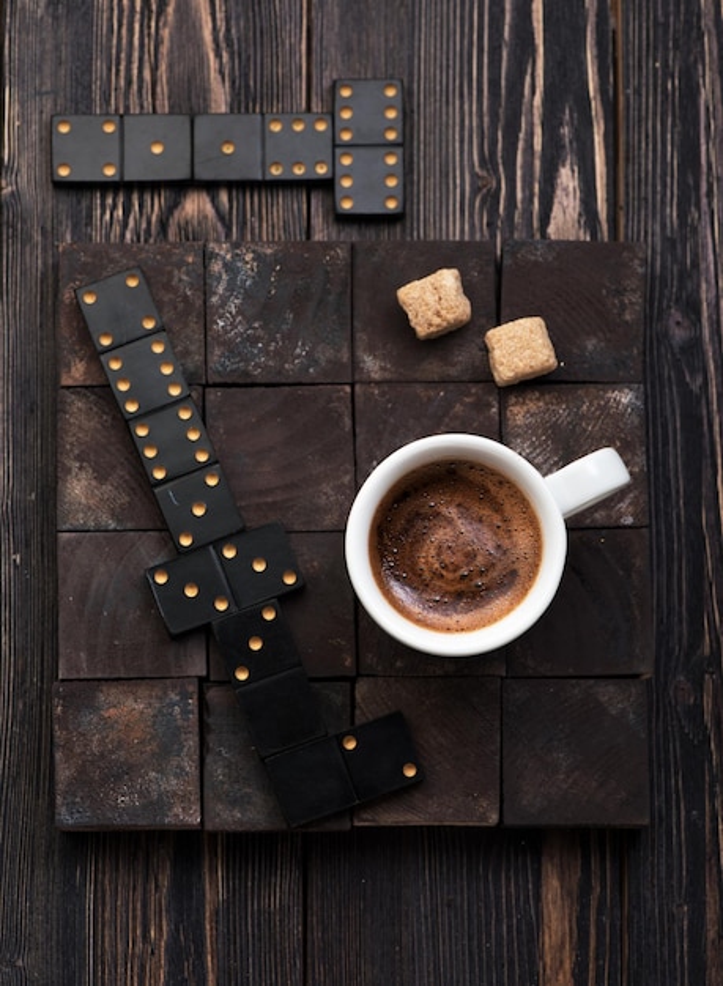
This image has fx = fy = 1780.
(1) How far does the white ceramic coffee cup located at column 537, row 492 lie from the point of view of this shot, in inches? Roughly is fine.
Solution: 24 inches
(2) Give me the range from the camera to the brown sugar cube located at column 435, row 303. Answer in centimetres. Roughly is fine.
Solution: 63 centimetres
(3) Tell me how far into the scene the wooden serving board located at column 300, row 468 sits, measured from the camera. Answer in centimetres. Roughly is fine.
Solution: 64 centimetres
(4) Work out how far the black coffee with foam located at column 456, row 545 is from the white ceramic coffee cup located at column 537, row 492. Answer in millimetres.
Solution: 37 millimetres
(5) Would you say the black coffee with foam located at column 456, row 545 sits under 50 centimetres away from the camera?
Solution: No
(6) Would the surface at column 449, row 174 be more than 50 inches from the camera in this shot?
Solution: No
